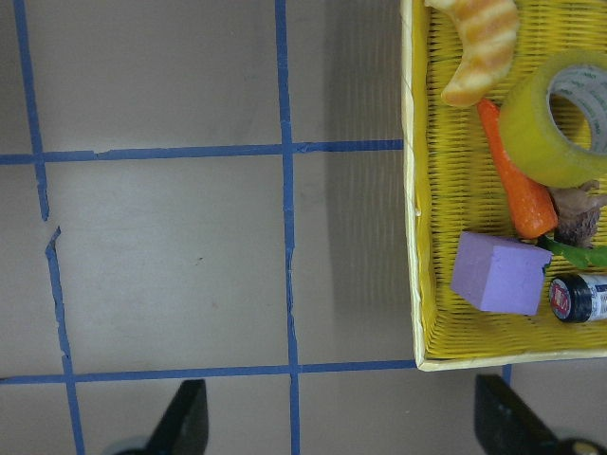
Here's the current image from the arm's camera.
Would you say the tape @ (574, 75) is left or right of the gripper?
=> Right.
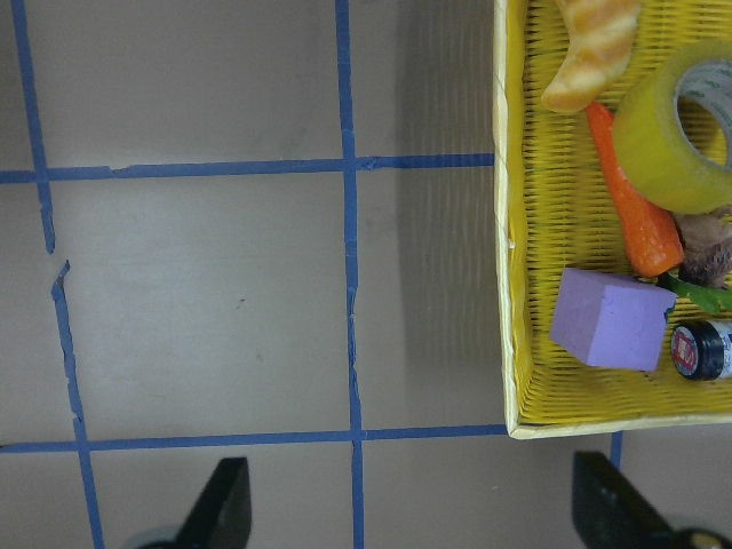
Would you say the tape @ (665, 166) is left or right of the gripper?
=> Right.
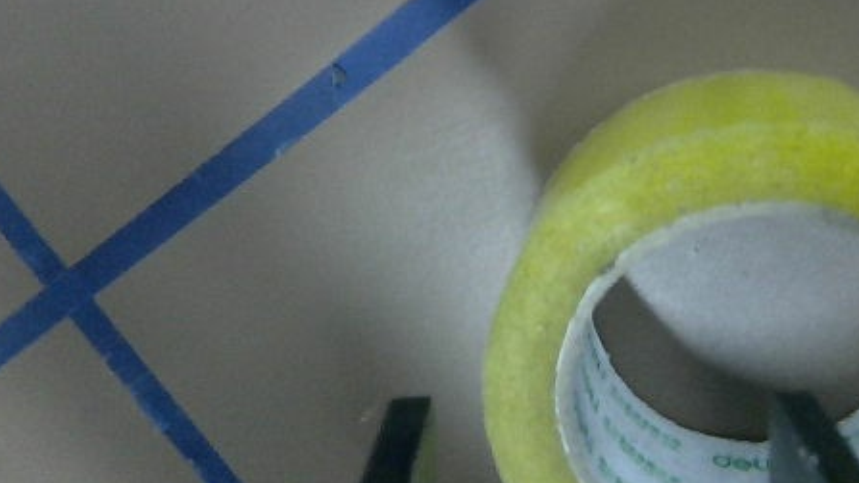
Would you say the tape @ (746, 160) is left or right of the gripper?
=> Right.
